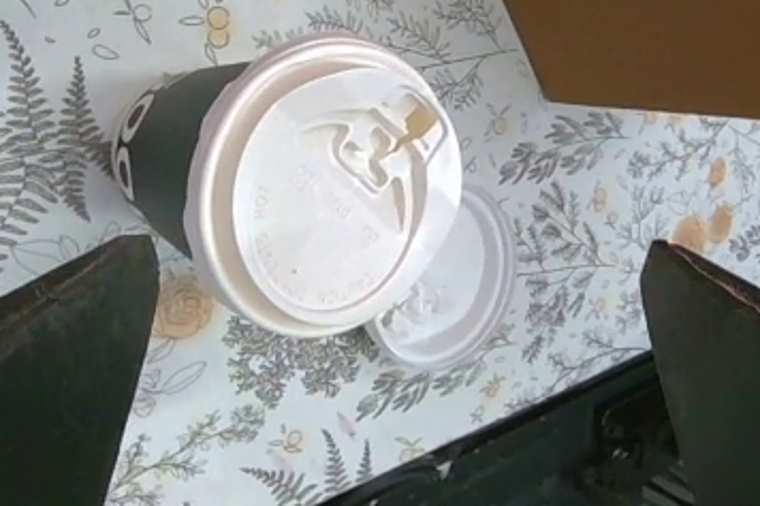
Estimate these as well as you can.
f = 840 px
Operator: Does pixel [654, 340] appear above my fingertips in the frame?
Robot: No
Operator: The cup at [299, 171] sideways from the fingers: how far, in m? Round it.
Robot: Left 0.03 meters
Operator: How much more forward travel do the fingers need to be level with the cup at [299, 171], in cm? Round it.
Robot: Around 7 centimeters
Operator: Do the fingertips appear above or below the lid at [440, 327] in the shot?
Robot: Above
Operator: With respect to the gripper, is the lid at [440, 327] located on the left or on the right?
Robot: Right
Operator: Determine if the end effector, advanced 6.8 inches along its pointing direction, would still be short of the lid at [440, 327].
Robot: No
